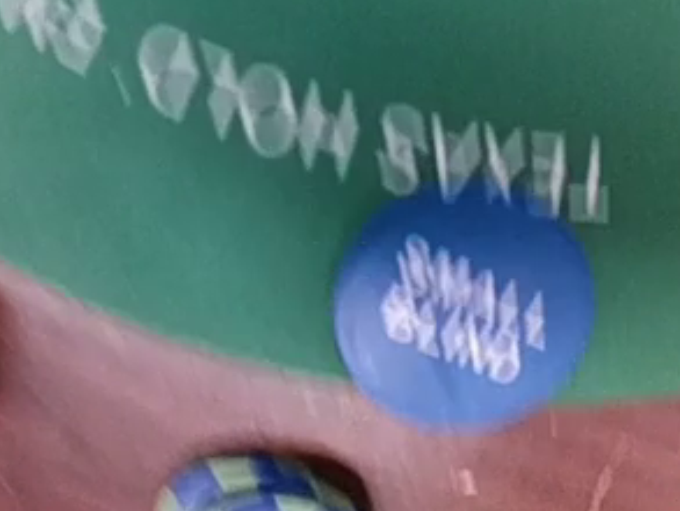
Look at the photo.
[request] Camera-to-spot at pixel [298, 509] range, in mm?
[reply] 150
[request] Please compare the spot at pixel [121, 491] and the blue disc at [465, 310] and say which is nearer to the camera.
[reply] blue disc at [465, 310]
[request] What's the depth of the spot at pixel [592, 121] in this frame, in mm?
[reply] 132
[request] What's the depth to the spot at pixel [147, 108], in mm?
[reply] 131
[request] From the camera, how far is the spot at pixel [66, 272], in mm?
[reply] 143
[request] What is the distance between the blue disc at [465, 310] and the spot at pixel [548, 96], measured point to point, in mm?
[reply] 40
